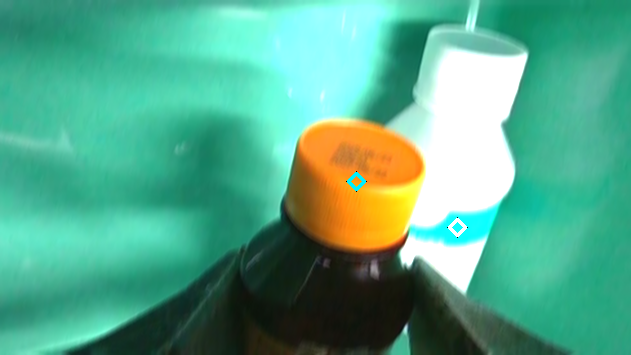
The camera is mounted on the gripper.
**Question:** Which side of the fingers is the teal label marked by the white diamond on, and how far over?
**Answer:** Something like 1.6 inches right.

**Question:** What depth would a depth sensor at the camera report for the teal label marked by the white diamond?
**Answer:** Roughly 6.1 inches.

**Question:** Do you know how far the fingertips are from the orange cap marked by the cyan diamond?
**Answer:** I estimate 2.2 inches.

